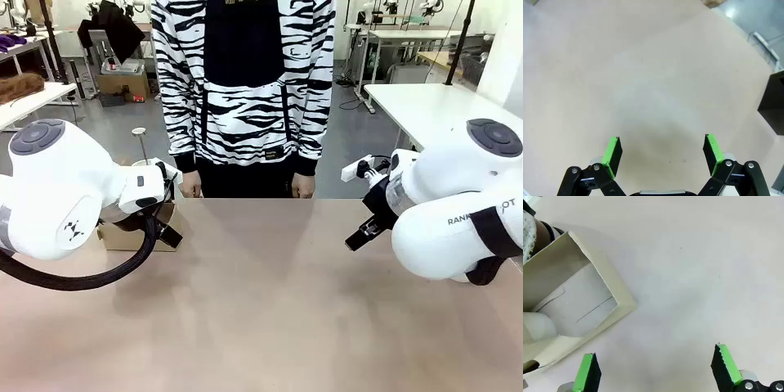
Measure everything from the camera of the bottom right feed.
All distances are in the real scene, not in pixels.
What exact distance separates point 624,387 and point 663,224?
8.41 inches

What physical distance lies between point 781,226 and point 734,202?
3.02 inches

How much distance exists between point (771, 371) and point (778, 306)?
0.085 metres

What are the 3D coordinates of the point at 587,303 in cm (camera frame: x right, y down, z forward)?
(-8.4, 1.2, 24.7)

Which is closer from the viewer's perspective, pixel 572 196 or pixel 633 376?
pixel 633 376

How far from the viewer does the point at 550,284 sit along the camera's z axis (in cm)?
23.4

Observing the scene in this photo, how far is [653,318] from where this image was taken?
236 mm

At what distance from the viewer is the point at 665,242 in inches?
9.68

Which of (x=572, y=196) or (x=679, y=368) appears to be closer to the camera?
(x=679, y=368)

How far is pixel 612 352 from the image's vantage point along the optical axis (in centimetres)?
23.6

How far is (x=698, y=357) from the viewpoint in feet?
0.740

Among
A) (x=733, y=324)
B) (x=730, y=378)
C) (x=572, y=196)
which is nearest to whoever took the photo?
(x=730, y=378)

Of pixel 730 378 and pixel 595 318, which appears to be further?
pixel 595 318

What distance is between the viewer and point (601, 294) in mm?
246

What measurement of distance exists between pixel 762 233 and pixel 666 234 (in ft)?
0.431

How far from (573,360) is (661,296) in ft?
0.472

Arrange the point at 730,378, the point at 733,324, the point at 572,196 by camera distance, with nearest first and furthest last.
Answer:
the point at 730,378, the point at 733,324, the point at 572,196

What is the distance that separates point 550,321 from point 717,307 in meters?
0.220

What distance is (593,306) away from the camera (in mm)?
246

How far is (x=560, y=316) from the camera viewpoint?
249 mm

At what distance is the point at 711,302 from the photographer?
9.12 inches

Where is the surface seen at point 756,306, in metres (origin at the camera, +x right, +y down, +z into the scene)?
(0.129, 0.014, 0.225)

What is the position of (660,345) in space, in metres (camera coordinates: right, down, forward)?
(0.009, 0.061, 0.232)
